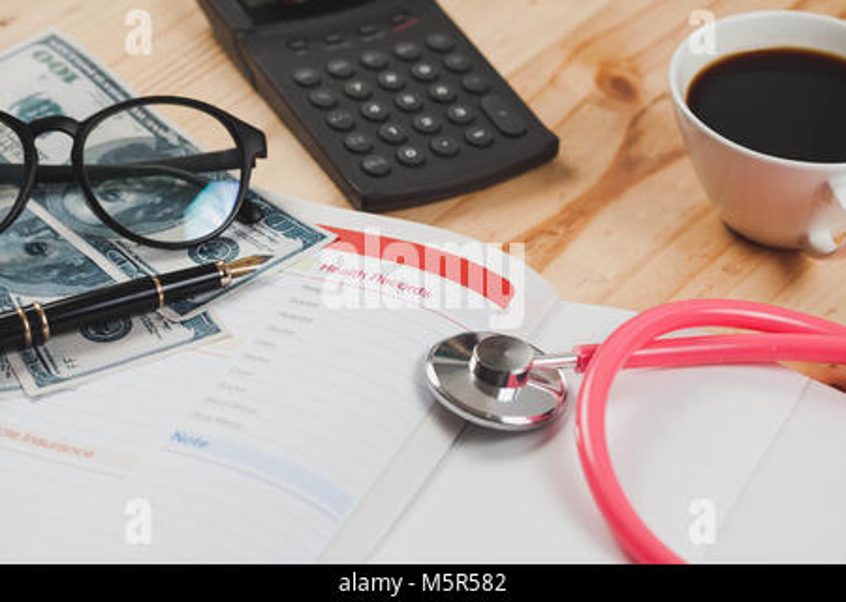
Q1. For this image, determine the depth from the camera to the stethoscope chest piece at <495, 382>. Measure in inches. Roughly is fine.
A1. 17 inches

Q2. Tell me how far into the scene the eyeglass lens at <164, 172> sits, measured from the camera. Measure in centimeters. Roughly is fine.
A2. 50 centimeters

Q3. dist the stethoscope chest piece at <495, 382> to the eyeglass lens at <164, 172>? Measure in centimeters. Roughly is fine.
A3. 14 centimeters

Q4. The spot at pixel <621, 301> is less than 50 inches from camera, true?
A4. yes

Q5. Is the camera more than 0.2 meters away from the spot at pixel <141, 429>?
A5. yes

